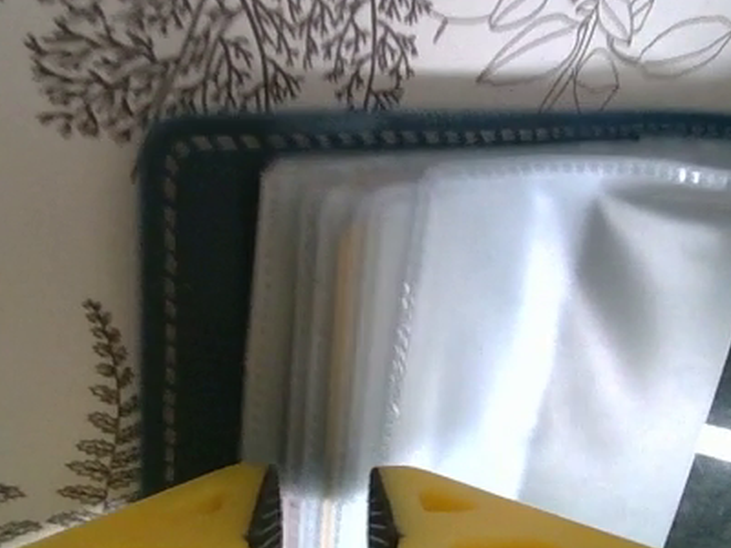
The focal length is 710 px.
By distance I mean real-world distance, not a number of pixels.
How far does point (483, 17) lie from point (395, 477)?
6.0cm

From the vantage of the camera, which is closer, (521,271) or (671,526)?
(521,271)

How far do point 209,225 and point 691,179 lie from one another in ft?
0.23

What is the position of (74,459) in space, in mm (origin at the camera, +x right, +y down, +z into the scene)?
(-38, 24, 91)

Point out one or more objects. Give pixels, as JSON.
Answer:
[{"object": "clear sleeves", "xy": [488, 327]}]

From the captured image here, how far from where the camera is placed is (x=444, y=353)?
99 mm

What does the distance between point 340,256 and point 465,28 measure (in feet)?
0.12

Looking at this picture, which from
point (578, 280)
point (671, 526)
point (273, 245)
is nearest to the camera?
point (273, 245)

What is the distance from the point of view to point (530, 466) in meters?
0.12

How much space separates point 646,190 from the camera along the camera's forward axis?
0.10 meters

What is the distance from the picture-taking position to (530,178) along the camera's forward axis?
94 mm

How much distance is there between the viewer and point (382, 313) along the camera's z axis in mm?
90

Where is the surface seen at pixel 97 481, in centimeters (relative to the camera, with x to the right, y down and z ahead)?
(-3.6, 2.8, 9.3)

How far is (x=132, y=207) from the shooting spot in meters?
0.08

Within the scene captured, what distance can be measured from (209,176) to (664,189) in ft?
0.21

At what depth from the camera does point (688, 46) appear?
0.11 m

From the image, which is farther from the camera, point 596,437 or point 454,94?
point 596,437

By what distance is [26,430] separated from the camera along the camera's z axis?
86 millimetres
